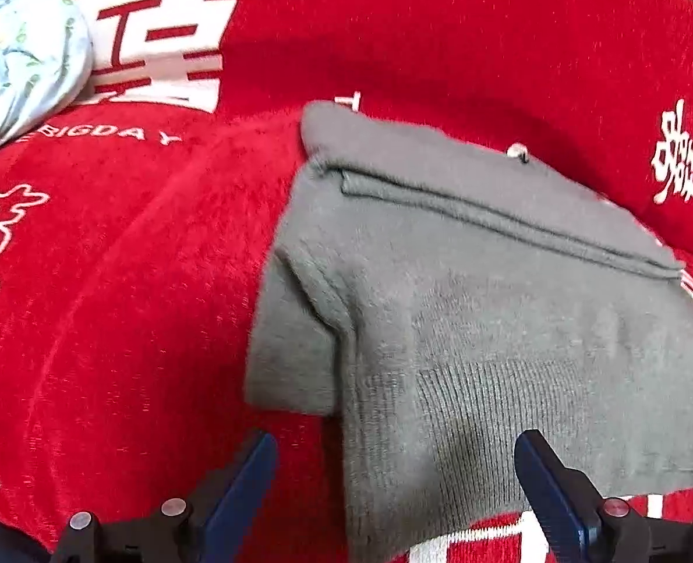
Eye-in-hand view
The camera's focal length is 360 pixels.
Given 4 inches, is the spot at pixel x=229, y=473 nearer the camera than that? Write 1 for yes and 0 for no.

1

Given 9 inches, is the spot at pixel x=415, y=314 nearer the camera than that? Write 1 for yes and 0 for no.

1

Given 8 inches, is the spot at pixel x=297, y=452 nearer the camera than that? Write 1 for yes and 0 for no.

1

